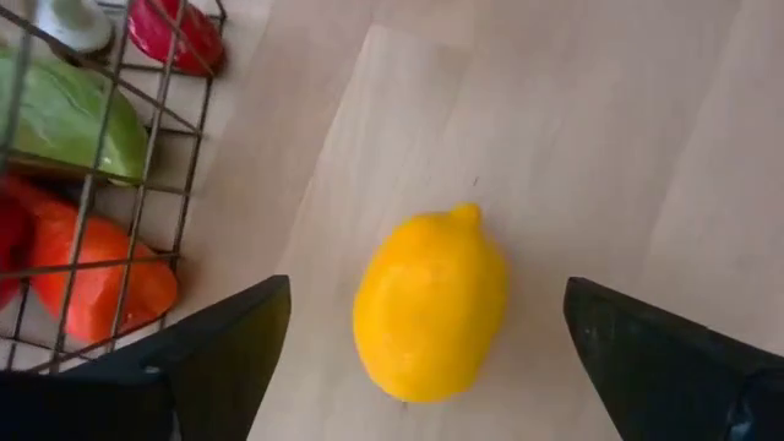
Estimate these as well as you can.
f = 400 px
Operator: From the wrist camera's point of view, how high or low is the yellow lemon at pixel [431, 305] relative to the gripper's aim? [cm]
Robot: 1.0 down
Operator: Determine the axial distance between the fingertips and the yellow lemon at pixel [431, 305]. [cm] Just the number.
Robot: 1.0
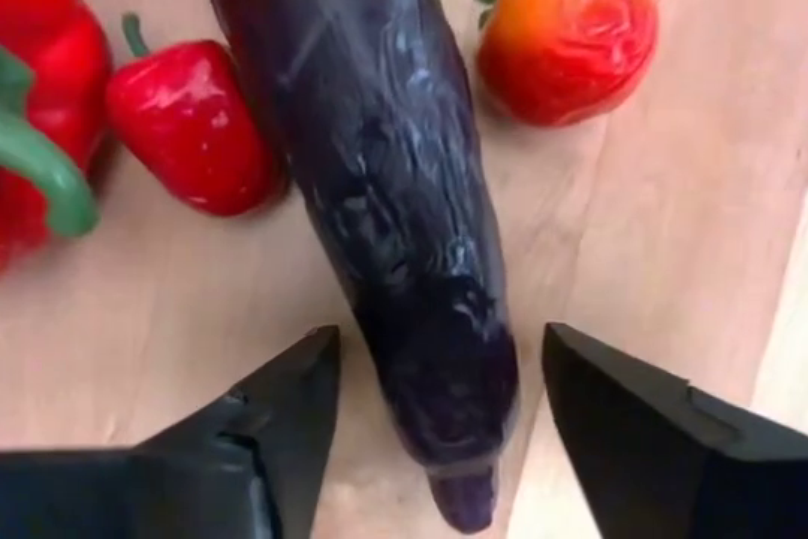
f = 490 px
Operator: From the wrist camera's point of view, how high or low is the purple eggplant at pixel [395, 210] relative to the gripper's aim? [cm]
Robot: 3.7 up
